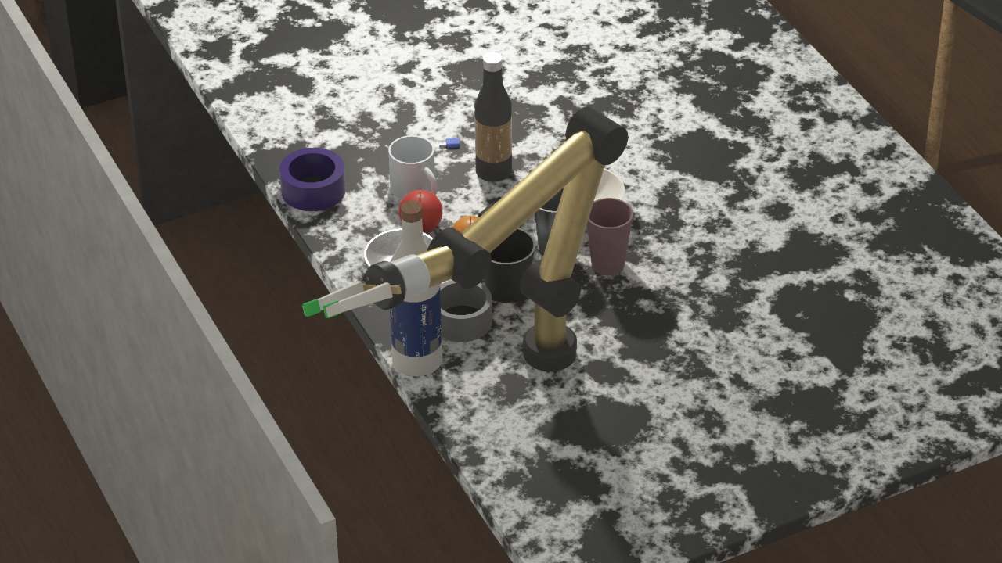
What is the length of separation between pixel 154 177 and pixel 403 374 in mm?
1290

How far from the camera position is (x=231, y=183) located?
5.23 m

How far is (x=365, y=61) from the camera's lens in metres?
4.60

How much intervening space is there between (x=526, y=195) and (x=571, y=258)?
7.63 inches

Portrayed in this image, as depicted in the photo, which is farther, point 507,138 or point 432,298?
point 507,138

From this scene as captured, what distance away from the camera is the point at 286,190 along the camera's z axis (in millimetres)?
4287

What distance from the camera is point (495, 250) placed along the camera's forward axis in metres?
4.13

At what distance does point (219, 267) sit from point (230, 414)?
156.9cm

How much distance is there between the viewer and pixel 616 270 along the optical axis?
4165 millimetres

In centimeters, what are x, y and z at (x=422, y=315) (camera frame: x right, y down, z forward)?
(-11.6, 5.0, 391.9)

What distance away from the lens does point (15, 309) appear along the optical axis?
16.109 feet

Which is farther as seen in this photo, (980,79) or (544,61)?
(980,79)

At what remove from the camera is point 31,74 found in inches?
161.31

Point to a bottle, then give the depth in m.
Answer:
(493,123), 4.266 m

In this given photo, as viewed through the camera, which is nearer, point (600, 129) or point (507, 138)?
point (600, 129)

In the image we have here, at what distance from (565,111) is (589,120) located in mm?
678

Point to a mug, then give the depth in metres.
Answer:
[412, 166], 4.263 metres

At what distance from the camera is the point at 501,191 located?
432.7cm

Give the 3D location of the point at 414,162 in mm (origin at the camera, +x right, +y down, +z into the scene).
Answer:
(-142, -196, 4349)
